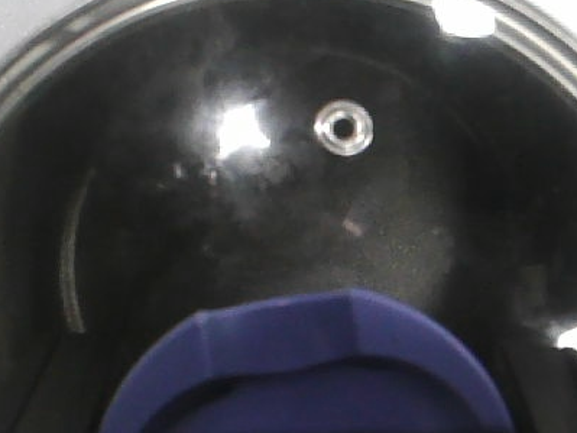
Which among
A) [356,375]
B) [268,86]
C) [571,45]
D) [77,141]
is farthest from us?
[268,86]

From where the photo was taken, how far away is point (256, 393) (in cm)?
9.0

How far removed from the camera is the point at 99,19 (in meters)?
0.14

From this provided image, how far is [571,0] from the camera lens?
0.727 ft

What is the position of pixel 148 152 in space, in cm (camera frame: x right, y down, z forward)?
(-4.3, -1.9, 21.9)

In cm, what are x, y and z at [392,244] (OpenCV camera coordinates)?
(3.4, 0.9, 23.1)

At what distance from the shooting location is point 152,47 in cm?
19.6

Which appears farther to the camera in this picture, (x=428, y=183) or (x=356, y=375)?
(x=428, y=183)

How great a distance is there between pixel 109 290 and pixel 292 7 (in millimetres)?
124

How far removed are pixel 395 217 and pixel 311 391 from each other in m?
0.14

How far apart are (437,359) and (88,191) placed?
0.518ft

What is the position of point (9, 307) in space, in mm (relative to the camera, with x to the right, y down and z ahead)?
(-74, 24, 190)

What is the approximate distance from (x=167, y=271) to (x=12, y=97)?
0.329 ft

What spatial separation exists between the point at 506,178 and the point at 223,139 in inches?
3.46

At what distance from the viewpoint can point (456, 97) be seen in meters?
0.22

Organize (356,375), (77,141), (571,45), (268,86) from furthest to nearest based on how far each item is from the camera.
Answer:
1. (268,86)
2. (77,141)
3. (571,45)
4. (356,375)

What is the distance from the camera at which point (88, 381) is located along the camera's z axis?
9.7cm

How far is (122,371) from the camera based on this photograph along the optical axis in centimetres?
10.2

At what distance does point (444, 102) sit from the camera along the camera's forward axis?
0.22 m

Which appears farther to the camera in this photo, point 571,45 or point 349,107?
point 349,107

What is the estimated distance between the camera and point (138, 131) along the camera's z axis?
215mm

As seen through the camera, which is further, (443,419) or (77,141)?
(77,141)
